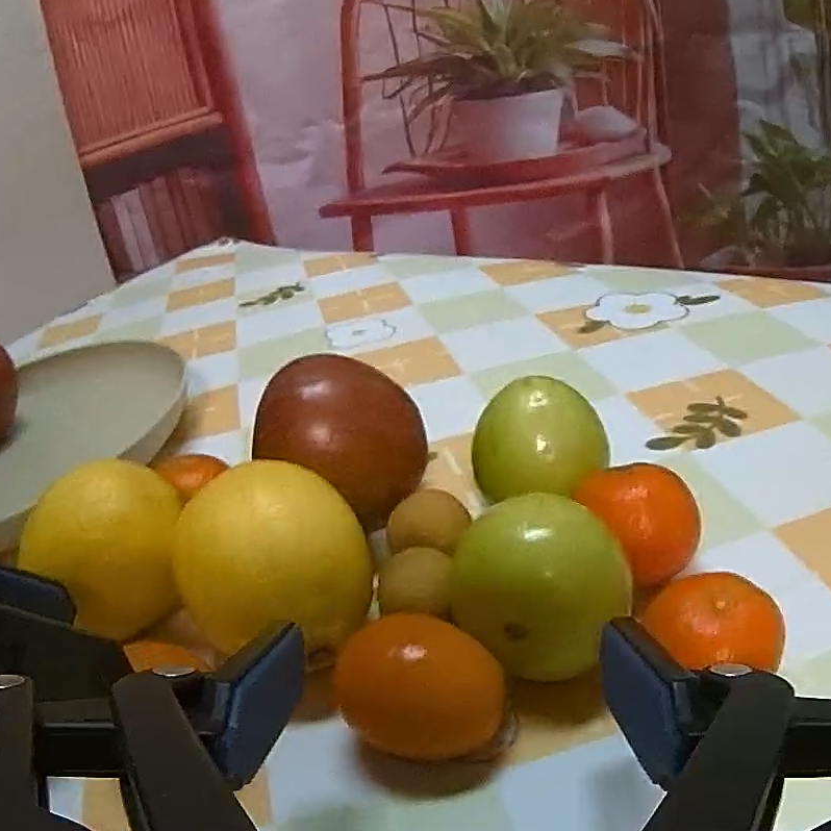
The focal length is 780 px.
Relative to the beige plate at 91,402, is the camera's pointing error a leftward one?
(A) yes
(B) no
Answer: B
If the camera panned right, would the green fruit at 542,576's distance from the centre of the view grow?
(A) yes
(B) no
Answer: B
